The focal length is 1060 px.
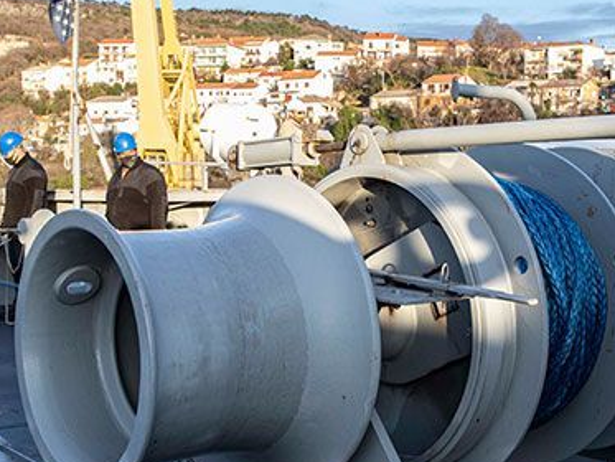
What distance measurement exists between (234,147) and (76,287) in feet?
4.38

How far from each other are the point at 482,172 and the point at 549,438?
1.19 m

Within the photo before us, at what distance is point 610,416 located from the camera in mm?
3736

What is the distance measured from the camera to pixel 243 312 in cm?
275

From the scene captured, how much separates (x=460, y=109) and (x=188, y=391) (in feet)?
136

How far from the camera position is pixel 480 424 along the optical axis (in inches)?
124

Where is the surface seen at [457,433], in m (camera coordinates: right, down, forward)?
(0.44, 0.60, 3.11)

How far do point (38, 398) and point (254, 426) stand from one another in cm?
66

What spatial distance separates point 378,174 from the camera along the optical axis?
3.34m

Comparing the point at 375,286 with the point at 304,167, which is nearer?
the point at 375,286

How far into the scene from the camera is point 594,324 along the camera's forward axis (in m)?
3.56

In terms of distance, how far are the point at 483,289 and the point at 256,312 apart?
614 mm

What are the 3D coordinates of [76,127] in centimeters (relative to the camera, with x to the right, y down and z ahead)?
(-204, -91, 973)

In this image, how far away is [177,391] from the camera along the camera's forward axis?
8.41 feet

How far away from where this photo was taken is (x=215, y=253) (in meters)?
2.84

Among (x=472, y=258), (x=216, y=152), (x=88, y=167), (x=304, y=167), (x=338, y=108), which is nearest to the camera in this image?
(x=472, y=258)

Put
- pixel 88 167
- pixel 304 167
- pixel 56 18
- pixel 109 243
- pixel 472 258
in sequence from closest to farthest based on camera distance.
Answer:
1. pixel 109 243
2. pixel 472 258
3. pixel 304 167
4. pixel 56 18
5. pixel 88 167

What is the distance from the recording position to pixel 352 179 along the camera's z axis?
3.42 meters

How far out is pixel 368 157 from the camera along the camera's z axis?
11.2 ft

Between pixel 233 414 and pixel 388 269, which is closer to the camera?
pixel 233 414

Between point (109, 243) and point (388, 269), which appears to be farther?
point (388, 269)

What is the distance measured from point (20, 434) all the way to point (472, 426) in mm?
3350

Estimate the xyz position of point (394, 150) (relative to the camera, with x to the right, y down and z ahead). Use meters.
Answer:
(0.29, -0.26, 3.51)
